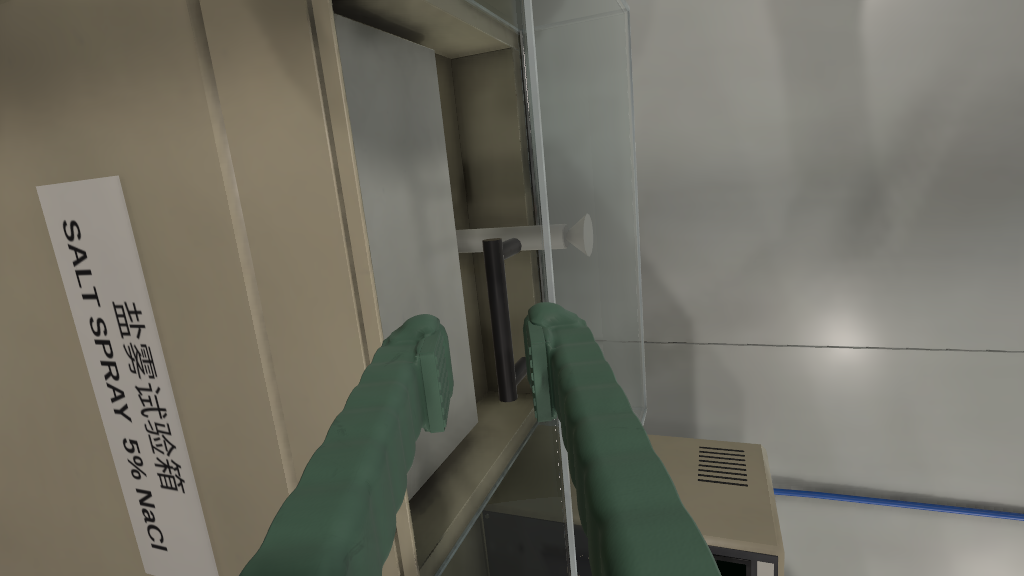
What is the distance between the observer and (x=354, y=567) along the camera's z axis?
0.339 ft

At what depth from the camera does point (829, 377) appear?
81.3cm

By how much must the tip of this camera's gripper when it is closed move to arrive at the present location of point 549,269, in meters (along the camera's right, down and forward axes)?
(0.031, -0.041, 0.056)

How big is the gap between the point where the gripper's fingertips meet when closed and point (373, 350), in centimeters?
13.6

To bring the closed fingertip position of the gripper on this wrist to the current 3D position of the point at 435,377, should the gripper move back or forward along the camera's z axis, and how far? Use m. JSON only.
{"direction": "back", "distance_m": 0.036}

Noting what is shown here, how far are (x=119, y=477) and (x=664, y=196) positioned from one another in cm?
76.6

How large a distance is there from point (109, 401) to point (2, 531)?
30.3 centimetres

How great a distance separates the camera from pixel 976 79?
26.37 inches

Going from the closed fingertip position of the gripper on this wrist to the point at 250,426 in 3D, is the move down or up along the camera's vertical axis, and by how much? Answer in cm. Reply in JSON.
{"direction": "down", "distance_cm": 7.4}

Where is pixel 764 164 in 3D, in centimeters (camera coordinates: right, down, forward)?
(37.3, -18.2, 77.6)

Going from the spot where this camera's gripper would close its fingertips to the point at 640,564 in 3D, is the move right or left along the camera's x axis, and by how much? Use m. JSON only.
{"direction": "right", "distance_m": 0.032}

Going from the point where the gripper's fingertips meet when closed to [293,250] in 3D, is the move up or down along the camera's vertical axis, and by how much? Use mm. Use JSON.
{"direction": "up", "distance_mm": 55}

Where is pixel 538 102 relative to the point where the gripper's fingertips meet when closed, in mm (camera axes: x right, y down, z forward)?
(24, -125, 37)

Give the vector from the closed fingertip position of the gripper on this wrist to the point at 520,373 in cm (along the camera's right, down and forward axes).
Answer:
(1.5, 1.7, 5.7)

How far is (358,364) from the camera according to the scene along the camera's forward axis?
0.346m

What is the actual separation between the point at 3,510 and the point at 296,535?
0.714 meters

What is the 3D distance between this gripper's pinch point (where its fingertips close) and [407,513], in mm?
193

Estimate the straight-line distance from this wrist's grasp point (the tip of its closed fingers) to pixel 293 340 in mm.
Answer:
190

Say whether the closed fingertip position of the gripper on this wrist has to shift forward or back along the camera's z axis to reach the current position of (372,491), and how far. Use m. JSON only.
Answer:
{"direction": "back", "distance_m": 0.110}

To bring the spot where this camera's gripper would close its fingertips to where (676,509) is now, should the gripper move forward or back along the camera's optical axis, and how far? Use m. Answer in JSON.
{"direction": "back", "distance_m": 0.133}
